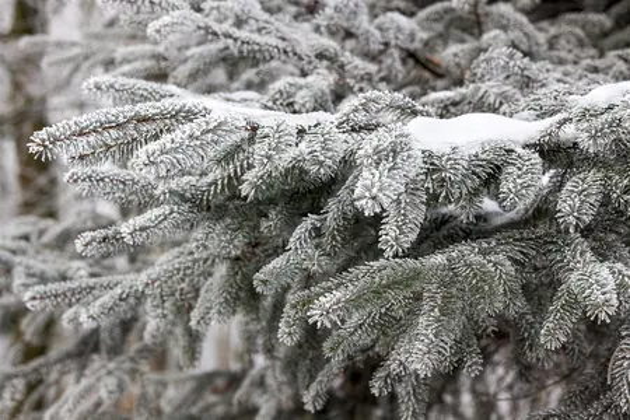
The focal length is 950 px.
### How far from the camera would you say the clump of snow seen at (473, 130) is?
About 1.040 metres

